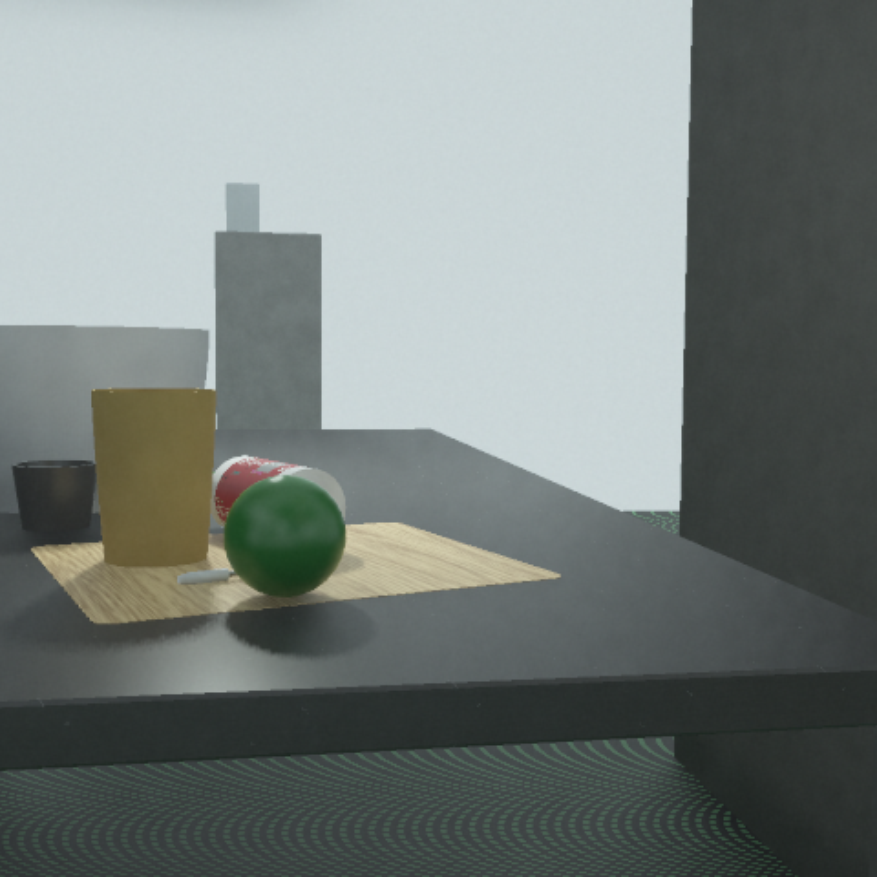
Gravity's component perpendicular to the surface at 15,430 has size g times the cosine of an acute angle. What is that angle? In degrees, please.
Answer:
78
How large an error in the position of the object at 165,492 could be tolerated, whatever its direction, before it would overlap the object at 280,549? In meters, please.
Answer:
0.086
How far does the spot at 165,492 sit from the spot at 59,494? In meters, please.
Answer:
0.193
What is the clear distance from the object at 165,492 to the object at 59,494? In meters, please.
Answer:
0.112
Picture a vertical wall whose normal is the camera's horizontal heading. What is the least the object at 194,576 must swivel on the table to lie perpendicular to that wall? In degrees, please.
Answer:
55
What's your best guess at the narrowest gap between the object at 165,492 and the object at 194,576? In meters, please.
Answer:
0.058
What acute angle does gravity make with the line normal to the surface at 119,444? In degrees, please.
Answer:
87
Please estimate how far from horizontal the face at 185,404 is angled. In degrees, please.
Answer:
88
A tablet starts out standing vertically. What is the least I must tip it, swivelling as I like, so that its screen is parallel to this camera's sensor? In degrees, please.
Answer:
4
